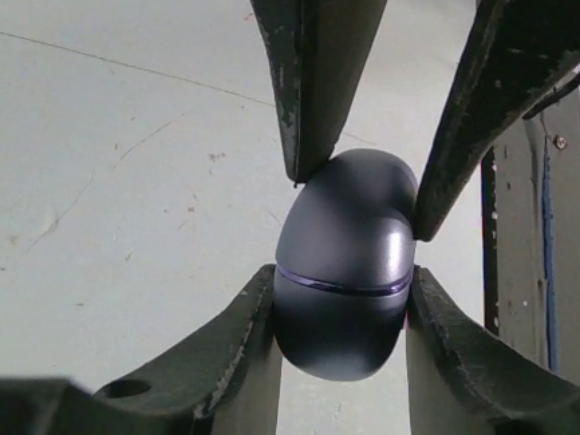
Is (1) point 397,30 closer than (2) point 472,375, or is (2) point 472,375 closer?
(2) point 472,375

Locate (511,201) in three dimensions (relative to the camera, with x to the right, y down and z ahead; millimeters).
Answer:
(146, -11, 367)

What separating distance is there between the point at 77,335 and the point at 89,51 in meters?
0.10

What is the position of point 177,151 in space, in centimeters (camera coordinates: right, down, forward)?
(-4.4, -2.6, 23.7)

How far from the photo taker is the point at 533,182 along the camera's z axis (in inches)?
15.14

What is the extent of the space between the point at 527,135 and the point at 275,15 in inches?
13.49

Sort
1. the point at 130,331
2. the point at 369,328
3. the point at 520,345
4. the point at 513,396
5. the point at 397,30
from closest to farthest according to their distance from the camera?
the point at 513,396, the point at 369,328, the point at 130,331, the point at 397,30, the point at 520,345

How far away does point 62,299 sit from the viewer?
0.673ft

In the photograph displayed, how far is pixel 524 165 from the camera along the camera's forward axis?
1.255 feet

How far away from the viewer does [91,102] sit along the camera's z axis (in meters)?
0.22

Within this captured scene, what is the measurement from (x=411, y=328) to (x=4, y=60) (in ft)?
0.54

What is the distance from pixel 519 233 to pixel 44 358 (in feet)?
0.94

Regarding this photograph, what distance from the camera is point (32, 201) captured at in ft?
0.67

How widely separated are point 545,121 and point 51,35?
0.33m

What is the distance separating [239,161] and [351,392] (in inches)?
4.72

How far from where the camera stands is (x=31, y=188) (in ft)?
0.67

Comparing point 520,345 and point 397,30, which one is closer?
point 397,30

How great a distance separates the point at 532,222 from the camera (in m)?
0.38

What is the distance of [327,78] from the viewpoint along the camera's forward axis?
0.11 metres

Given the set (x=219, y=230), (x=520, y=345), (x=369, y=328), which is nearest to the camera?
(x=369, y=328)

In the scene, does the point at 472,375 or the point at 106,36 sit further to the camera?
the point at 106,36

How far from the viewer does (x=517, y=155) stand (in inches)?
14.90

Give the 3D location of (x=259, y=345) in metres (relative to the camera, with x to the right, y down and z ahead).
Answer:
(-0.005, 0.023, 0.104)
